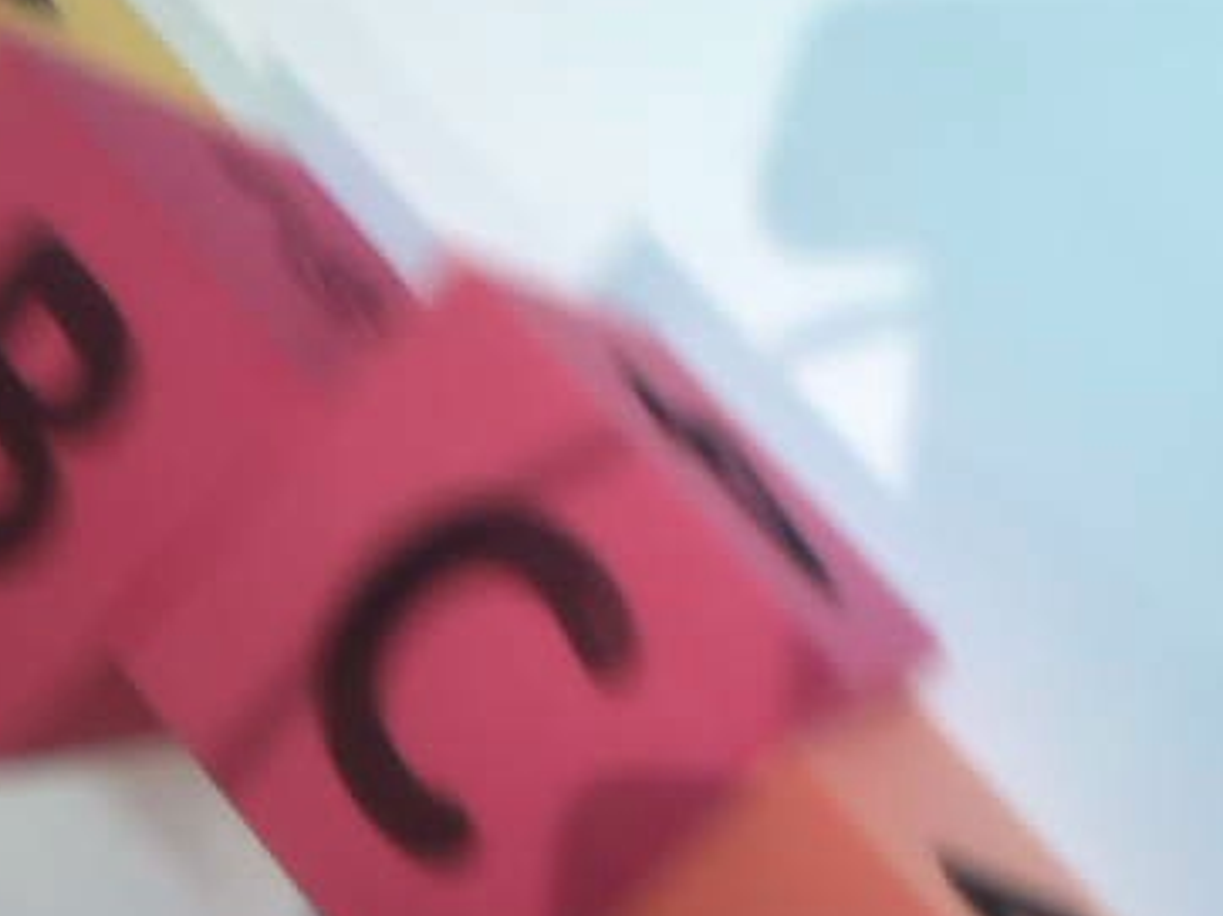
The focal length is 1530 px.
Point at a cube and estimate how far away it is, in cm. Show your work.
Position in the image: (491, 647)
Edge pixels: (316, 436), (681, 839)
Apparent span = sqrt((681 - 316)**2 + (839 - 436)**2) = 544 px
True span ~ 5.0 cm
Depth = focal length * true span / apparent span = 1530 * 5.0 / 544 = 14.1 cm
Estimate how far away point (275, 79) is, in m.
0.199
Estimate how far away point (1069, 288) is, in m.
0.171
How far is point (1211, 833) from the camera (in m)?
0.167
